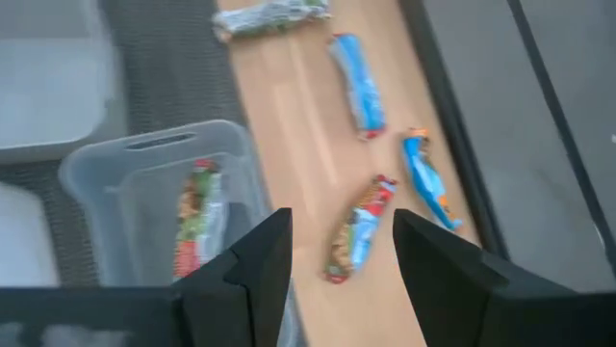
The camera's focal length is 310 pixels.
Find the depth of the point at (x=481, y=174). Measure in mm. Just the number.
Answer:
380
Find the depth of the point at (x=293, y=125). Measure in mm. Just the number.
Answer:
348
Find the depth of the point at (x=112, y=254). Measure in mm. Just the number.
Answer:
294
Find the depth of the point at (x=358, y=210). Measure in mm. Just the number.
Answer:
327
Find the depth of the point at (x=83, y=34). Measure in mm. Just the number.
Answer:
311
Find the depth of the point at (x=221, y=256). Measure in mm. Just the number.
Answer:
68
